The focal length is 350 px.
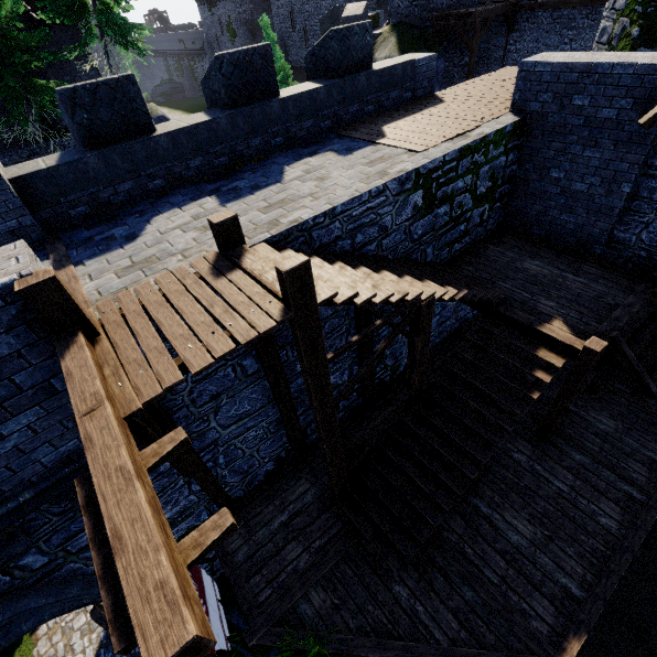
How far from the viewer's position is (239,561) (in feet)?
24.9

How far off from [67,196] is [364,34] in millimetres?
7865

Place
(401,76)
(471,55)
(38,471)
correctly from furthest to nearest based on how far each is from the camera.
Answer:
(471,55) → (401,76) → (38,471)

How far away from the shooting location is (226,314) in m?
3.91

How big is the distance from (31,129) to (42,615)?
70.8 ft

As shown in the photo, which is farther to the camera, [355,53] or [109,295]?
[355,53]

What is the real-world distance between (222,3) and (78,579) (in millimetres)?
62159

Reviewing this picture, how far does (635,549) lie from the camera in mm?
7031

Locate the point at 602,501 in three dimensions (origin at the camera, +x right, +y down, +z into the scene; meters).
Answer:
(5.87, 3.69, 7.72)

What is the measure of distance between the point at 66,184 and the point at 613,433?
42.6 ft

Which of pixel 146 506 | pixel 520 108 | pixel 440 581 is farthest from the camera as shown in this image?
pixel 520 108

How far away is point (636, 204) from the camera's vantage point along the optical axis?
772 cm

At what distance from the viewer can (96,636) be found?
10.1 meters

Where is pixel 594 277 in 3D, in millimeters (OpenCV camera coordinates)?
(6099, -1187, 8219)

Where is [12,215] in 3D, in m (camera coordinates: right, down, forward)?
(-5.29, -1.89, 5.77)

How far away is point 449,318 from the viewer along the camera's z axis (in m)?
11.1

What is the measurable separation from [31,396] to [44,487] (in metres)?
1.45

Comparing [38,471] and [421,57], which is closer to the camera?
[38,471]

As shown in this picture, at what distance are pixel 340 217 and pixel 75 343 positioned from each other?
4.35 metres

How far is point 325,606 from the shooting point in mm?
6904

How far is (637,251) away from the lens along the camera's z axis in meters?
8.14

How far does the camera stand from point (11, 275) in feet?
11.0

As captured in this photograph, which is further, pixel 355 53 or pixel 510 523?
pixel 355 53
